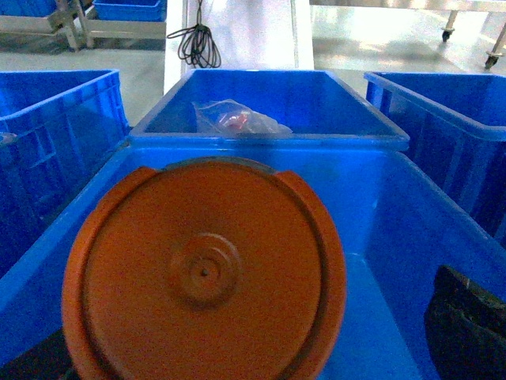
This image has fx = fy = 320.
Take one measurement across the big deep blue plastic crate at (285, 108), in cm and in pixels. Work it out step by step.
True span ≈ 34.8 cm
Opposite edges: (156, 105), (377, 111)
Span in the image = √((377 − 156)² + (111 − 105)²) = 221 px
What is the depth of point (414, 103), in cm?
56.3
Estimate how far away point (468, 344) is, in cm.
7.7
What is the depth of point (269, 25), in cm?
95.6
